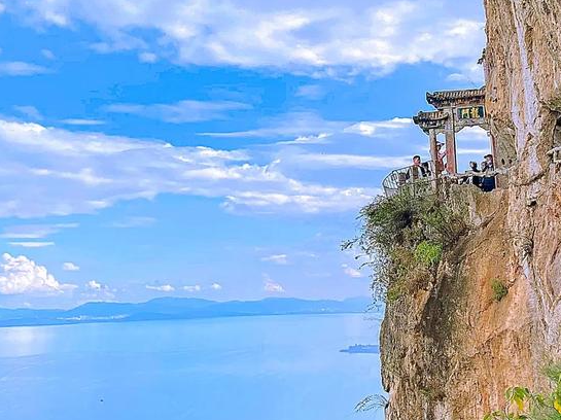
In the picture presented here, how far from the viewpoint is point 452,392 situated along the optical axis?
14.7 m

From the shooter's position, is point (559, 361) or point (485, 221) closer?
point (559, 361)

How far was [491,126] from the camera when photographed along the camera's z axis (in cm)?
1818

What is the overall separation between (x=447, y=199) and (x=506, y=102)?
10.8ft

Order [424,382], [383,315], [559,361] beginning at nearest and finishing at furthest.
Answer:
1. [559,361]
2. [424,382]
3. [383,315]

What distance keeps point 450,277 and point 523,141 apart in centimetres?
358

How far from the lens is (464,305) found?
48.2 feet

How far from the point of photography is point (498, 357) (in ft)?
45.4

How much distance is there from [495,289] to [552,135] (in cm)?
339

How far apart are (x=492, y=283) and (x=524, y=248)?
1431 mm

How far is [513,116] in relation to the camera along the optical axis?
13.9 metres

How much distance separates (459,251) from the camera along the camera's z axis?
51.1 ft

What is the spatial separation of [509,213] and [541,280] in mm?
2230

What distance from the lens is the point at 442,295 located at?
596 inches

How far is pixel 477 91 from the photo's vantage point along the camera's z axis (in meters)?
20.7

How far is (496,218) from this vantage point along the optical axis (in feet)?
49.5

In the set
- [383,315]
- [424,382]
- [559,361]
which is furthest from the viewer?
[383,315]

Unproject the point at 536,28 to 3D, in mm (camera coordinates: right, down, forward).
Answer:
(3915, -2757, 10343)

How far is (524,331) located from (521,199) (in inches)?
97.8

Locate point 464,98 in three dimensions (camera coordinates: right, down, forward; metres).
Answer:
(5.64, -3.39, 20.90)

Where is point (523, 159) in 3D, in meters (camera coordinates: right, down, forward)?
(4.65, -0.97, 13.14)

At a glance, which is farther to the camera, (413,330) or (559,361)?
(413,330)
